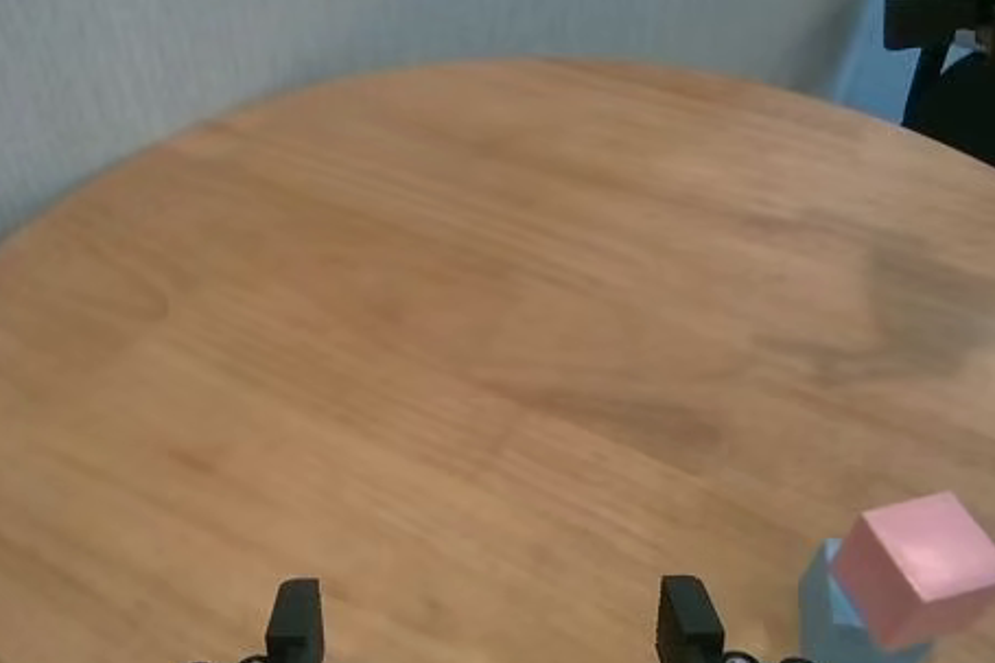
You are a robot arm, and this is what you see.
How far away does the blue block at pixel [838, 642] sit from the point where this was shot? It's roughly 26.0cm from the lens.
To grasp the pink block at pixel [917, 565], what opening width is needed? Somewhere near 4.0cm.
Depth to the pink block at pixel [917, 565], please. About 23.0cm from the camera.
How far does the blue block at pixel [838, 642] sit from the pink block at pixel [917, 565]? Looks like 4.3cm.
